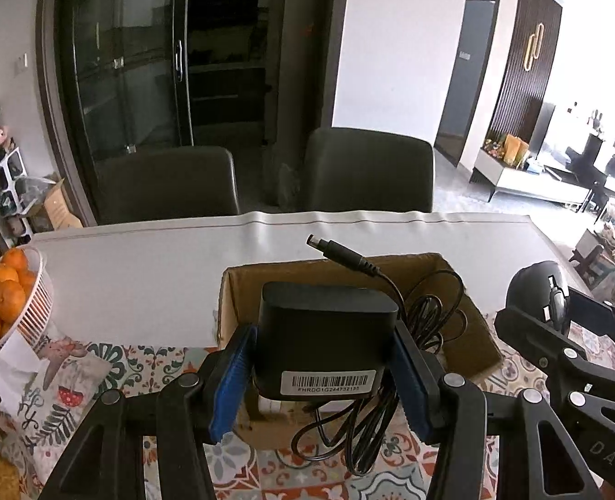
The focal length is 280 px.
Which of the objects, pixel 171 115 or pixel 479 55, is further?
pixel 479 55

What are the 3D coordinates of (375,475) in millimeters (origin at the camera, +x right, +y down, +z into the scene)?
(75, 258, 239)

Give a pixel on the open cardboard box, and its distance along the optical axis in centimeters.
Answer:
[470, 333], 23.9 centimeters

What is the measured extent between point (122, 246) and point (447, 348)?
591mm

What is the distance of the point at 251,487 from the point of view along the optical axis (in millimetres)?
224

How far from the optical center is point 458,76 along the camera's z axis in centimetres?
273.1

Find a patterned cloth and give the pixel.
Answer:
(59,379)

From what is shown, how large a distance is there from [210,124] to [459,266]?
3.15m

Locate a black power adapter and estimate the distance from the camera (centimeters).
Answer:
[324, 333], 9.4 centimeters

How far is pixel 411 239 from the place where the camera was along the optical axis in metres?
0.55

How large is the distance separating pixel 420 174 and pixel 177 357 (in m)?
0.74

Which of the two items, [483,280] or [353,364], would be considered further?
[483,280]

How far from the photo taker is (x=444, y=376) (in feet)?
0.24

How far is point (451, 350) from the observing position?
0.27m

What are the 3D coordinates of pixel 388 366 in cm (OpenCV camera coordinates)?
(3.1, 4.6, 10.1)

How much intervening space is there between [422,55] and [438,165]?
1.89 metres

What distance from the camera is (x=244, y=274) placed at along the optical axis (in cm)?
26.9

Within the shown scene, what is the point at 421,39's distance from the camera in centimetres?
98.8

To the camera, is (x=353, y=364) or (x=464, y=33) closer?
(x=353, y=364)

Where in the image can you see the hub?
(543, 288)

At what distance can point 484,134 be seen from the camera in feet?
7.15
